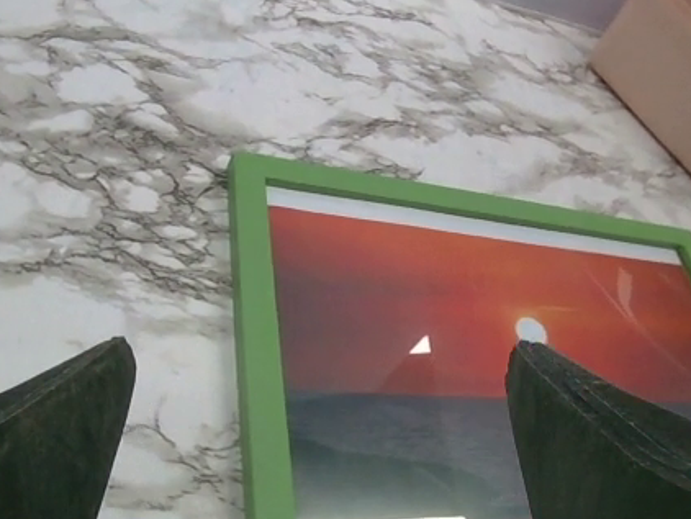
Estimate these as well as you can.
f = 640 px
<question>what depth is the spot at (275, 493) at</question>
<answer>315 mm</answer>
<question>Give an estimate of the distance between the spot at (659, 326) and the spot at (275, 493).</question>
<answer>358 mm</answer>
<question>Along the viewing direction, how far away is the spot at (454, 12)?</question>
<answer>693 mm</answer>
<question>Judging from the image, how far is the spot at (64, 241) from the spot at (485, 223)?</question>
<answer>301 mm</answer>
